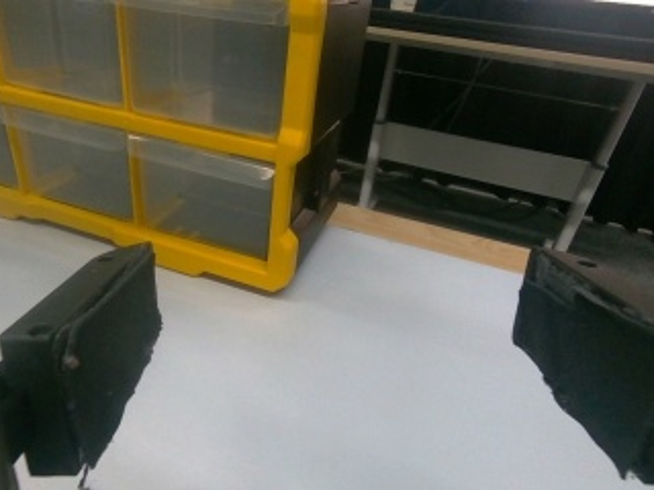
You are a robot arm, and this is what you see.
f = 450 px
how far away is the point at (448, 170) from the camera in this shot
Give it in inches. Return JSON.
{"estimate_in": 68.8}
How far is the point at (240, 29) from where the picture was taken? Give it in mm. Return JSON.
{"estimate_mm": 263}
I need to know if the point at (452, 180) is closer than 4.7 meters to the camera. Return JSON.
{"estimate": true}
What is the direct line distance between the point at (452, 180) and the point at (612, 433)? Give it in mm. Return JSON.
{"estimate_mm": 2153}
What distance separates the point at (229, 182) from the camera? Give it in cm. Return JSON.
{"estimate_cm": 31.5}
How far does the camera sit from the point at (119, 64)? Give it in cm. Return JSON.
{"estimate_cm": 29.5}
